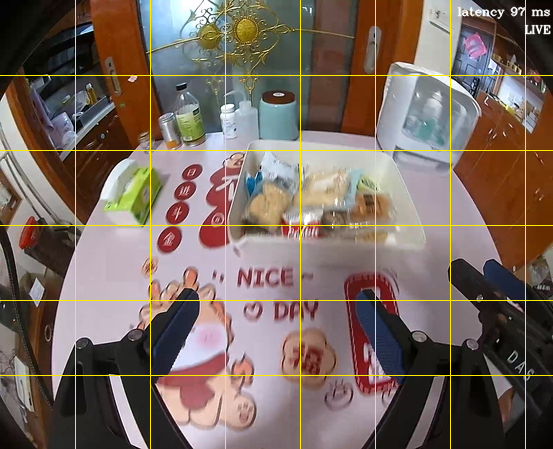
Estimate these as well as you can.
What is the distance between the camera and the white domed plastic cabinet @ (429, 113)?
376 millimeters
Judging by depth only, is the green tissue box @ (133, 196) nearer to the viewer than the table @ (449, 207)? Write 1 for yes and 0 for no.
1
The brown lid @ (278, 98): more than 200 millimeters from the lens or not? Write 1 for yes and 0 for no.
1
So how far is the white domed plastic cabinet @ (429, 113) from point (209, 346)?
701 millimeters
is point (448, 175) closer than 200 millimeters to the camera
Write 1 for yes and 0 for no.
0
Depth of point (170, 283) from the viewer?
334 millimeters
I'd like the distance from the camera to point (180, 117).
477 millimeters
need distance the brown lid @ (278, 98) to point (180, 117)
268 millimeters
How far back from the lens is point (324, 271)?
347 millimeters
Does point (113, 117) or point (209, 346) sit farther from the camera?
Point (113, 117)
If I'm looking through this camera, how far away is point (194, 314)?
104 millimeters
